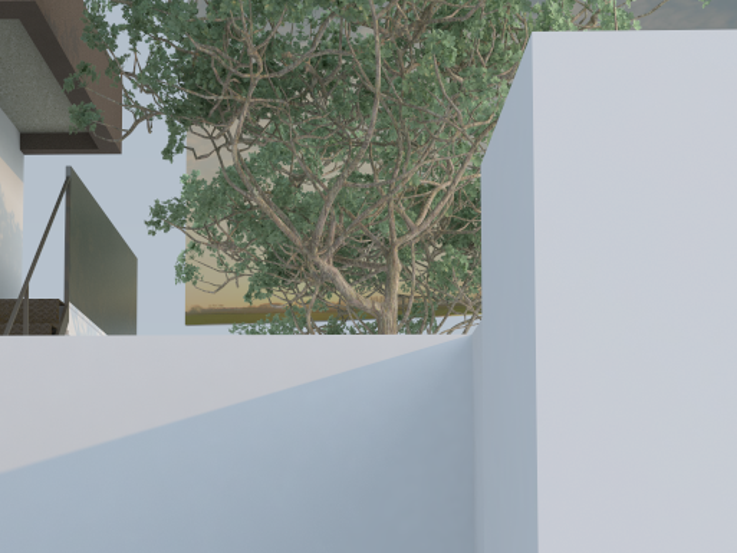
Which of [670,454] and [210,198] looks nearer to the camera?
[670,454]

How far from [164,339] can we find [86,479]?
0.84 metres

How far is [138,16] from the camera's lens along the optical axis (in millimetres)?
8866

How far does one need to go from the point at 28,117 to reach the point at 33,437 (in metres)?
6.35

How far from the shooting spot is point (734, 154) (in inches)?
109

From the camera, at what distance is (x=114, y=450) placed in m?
6.58

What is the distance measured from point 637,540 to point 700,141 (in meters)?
0.85

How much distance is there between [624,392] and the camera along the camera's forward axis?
266 cm

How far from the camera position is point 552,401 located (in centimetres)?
265

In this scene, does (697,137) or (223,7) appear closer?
(697,137)

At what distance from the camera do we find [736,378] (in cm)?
267

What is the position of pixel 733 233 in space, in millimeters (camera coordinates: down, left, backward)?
(-85, -760, -2729)

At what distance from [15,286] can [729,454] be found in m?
10.6

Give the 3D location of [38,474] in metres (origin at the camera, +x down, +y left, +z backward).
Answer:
(1.04, 1.74, -6.55)

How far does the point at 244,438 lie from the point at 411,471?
35.2 inches

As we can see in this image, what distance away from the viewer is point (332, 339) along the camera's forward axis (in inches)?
265

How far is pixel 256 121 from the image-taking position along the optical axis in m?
8.90

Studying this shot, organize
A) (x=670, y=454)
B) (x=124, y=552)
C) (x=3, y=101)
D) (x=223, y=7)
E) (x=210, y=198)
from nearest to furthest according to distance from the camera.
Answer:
1. (x=670, y=454)
2. (x=124, y=552)
3. (x=223, y=7)
4. (x=210, y=198)
5. (x=3, y=101)

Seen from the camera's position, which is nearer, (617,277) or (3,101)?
(617,277)

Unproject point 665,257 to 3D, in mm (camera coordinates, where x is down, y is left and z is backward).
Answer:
(-35, -620, -2715)

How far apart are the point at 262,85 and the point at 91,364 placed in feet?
9.64

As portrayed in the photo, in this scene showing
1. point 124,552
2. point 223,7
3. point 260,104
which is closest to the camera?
point 124,552

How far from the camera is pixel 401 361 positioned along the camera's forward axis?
22.0 feet
